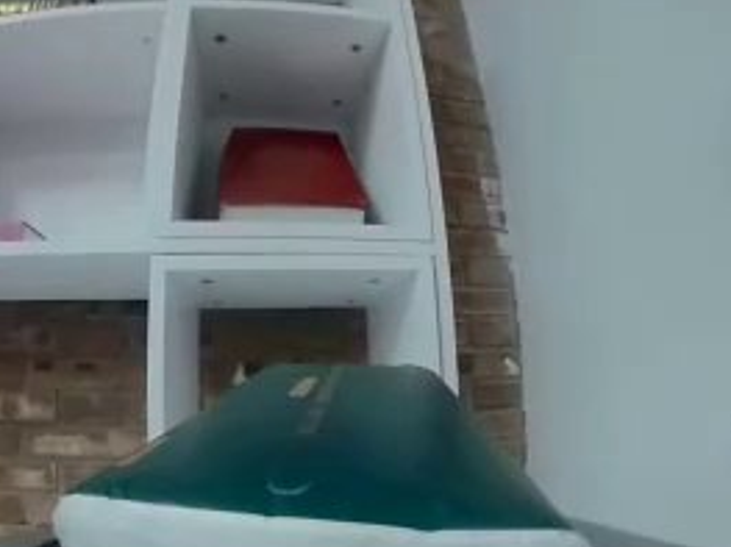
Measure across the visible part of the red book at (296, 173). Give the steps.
Actual span ≈ 17.5 cm
Endpoints: (221, 172), (357, 175)
Span in pixels = sqrt((357 - 221)^2 + (175 - 172)^2) = 136 px
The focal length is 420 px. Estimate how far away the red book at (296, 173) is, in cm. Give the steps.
Distance from the camera = focal length * actual span / span in pixels = 420 * 17.5 / 136 = 54.0 cm
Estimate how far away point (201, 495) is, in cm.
6.3
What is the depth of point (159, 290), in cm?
38.4
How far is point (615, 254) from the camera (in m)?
0.55
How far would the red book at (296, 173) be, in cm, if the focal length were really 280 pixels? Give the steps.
Distance from the camera = focal length * actual span / span in pixels = 280 * 17.5 / 136 = 36.0 cm
